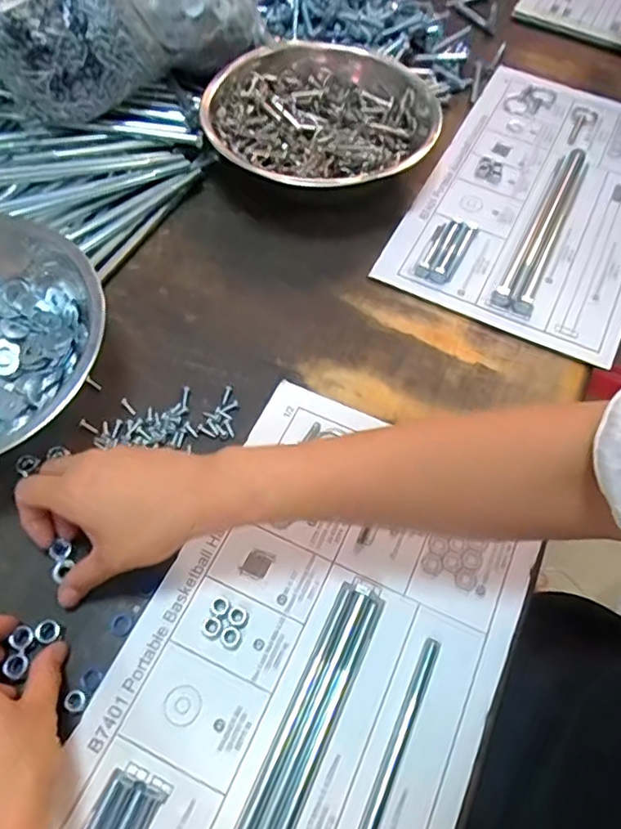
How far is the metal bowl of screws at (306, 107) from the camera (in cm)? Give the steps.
Opposite edges: (201, 102), (442, 128)
Real size ~ 24.4 cm
Size in pixels = sqrt((442 - 201)**2 + (128 - 102)**2) = 242 px
Focal length ~ 610 px
Depth = focal length * real size / size in pixels = 610 * 24.4 / 242 = 61.5 cm
